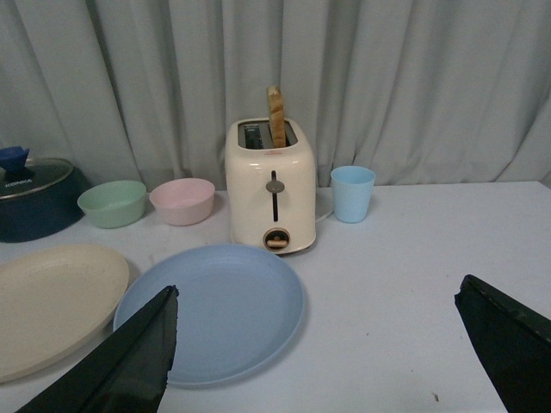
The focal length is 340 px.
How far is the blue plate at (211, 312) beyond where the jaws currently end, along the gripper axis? 9.3 inches
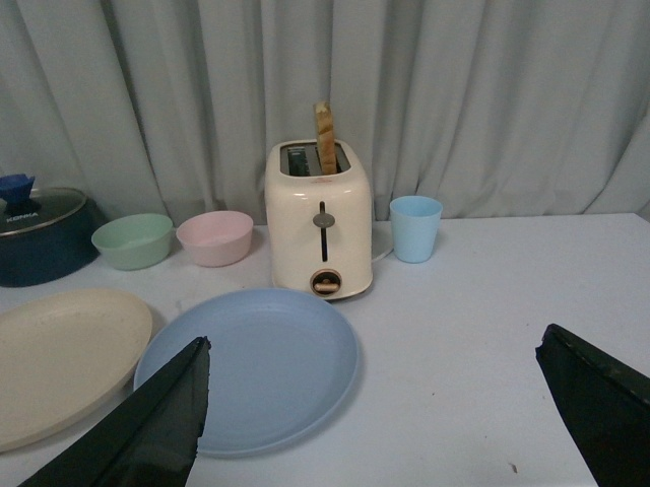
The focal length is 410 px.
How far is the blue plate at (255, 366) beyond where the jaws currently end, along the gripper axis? 9.4 inches
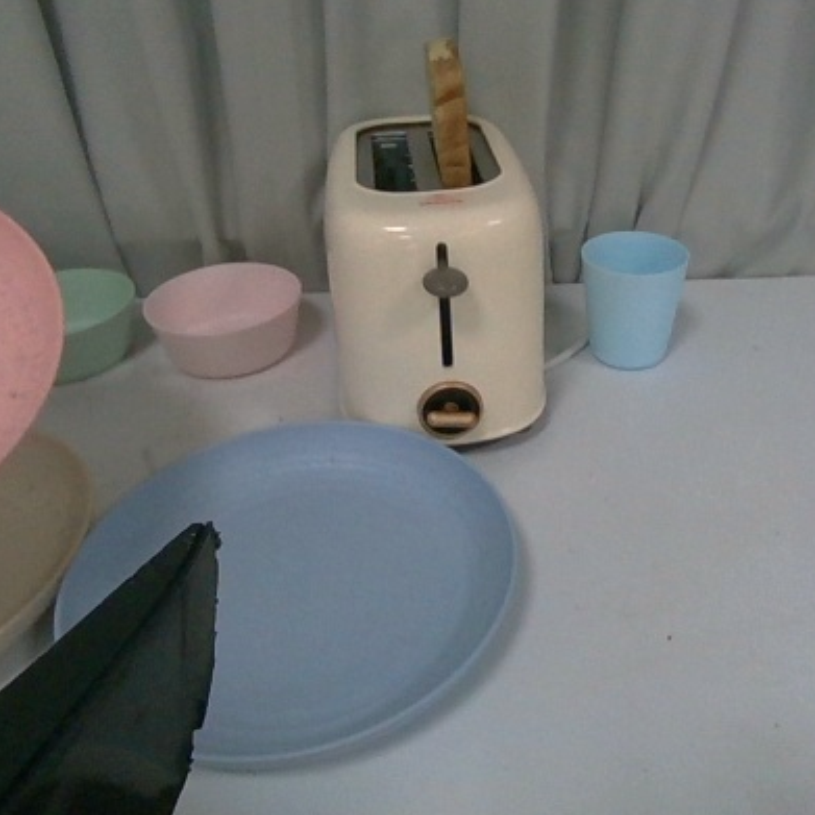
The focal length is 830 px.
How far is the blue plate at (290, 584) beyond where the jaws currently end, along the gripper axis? 9.4 inches
